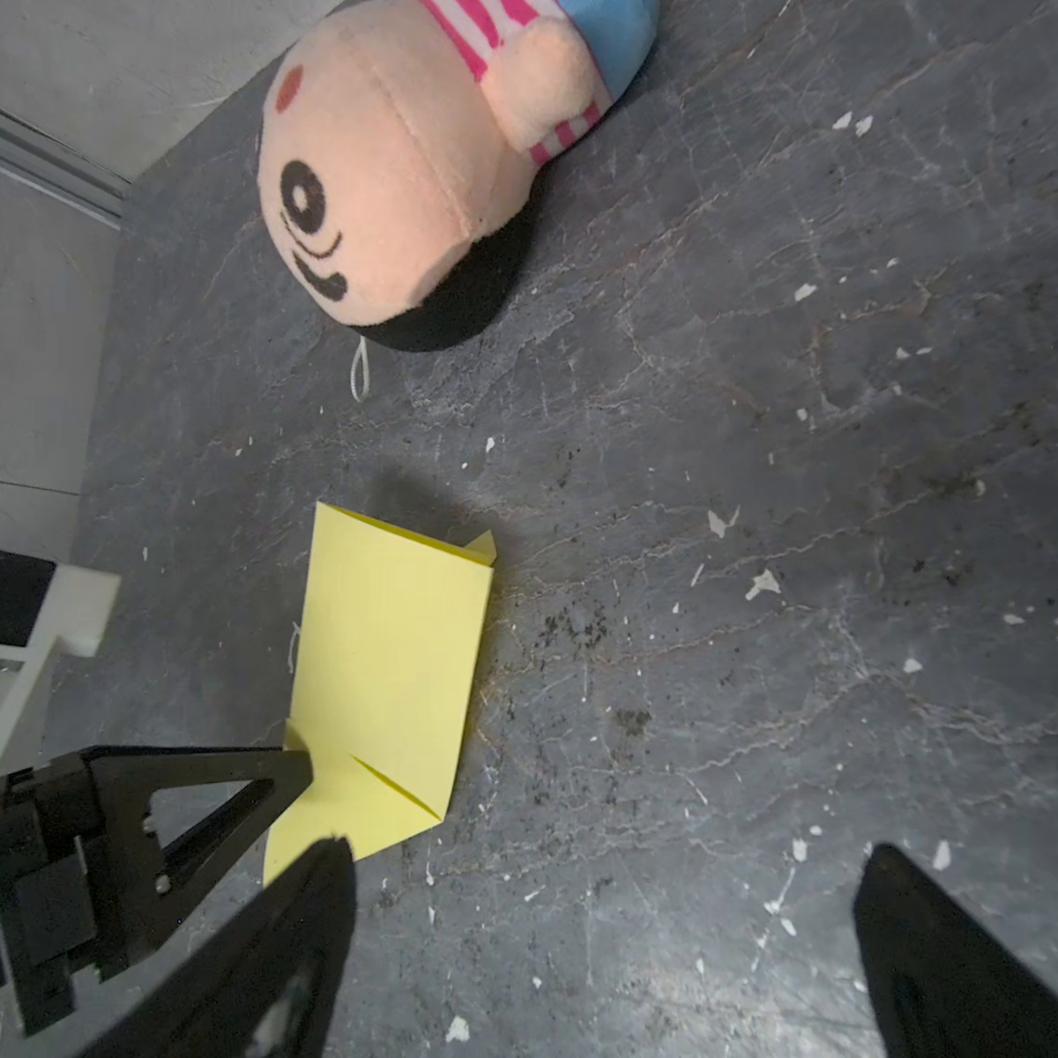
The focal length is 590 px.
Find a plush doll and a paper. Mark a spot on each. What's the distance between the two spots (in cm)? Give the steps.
Plush doll: at (427, 100), depth ≈ 19.4 cm
Paper: at (398, 589), depth ≈ 25.3 cm
Difference across the image ≈ 15.8 cm
Depth difference = 25.3 - 19.4 = 5.9 cm
Total distance = sqrt(difference across the image^2 + depth difference^2) = sqrt(15.8^2 + 5.9^2) = 16.9 cm
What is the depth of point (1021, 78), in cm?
16.8
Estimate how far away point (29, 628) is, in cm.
21.2
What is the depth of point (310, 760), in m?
0.28
